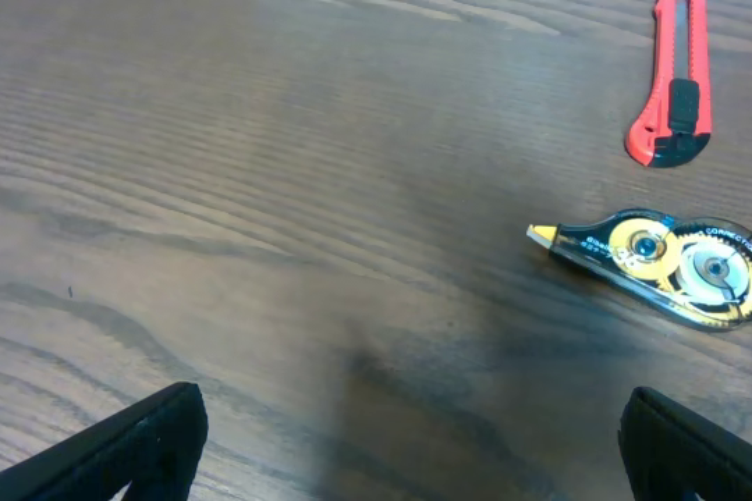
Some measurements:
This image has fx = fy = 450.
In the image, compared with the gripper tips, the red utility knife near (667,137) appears higher.
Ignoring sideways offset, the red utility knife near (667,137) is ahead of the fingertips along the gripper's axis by 17.3 cm.
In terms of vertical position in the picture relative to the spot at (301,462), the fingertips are further up.
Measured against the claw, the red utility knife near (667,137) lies right.
